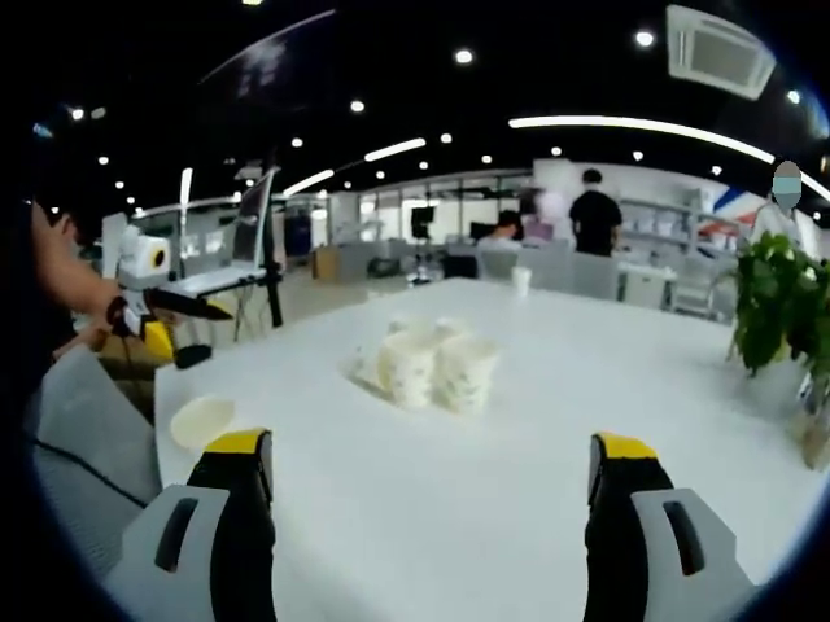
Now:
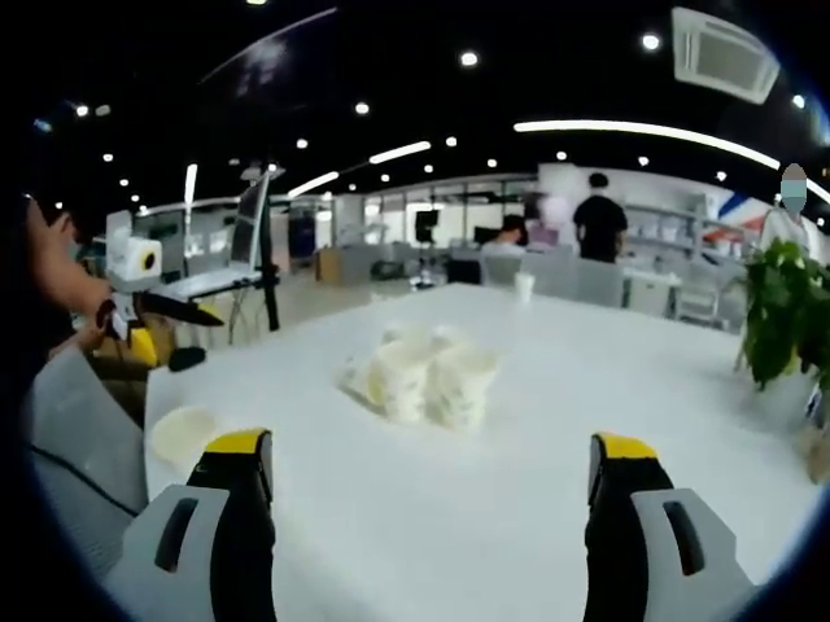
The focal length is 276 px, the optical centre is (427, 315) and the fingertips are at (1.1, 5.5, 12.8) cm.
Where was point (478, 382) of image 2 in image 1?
[482, 366]
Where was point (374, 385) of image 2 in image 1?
[383, 372]
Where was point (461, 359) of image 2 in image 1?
[465, 346]
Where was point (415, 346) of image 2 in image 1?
[420, 335]
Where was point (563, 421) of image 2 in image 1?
[562, 408]
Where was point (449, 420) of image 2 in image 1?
[455, 403]
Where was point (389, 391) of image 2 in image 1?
[398, 378]
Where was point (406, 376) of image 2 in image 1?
[414, 362]
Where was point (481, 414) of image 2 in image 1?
[485, 397]
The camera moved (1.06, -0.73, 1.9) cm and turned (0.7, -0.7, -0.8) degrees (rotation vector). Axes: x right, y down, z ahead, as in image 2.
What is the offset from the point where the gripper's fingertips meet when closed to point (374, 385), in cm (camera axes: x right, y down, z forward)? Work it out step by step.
Match in image 1: (383, 372)
Lens distortion: small
Without the rotation = (383, 372) rotated by (-0.7, 0.7, 0.8) degrees = (386, 375)
Parallax in x = 386 − 374 = 12 px
Pixels from centre = 386 − 427 = -41 px
Depth = (focal length × move right − pixels from centre × move ahead) ÷ parallax = (276 × 1.06 − (-41) × 1.9) ÷ 12 = (292.56 − (-77.9)) ÷ 12 = 370.46 ÷ 12 = 30.9 cm
Right of the camera ≈ -6.2 cm
Down from the camera ≈ 8.1 cm
From the fingertips = (right, down, depth) − fingertips = (-6.2, 8.1, 30.9) − (1.1, 5.5, 12.8) = (-7.3, 2.6, 18.1) cm
Between the fingers? no
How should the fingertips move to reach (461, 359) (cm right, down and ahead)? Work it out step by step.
Match in image 1: (465, 346)
Lens distortion: small
Without the rotation = (465, 346) rotated by (-0.7, 0.7, 0.8) degrees = (468, 350)
Parallax in y = 350 − 359 = -9 px, too small to triangulate
Estimated depth ≈ 31.0 cm
Right of the camera = (x − centre x) × depth ÷ focal length = (461 − 427) × 31.0 ÷ 276 = 3.8 cm
Down from the camera = (y − centre y) × depth ÷ focal length = (359 − 315) × 31.0 ÷ 276 = 4.9 cm
From the fingertips = (right, down, depth) − fingertips = (3.8, 4.9, 31.0) − (1.1, 5.5, 12.8) = (2.7, -0.6, 18.2) cm
Between the fingers? no
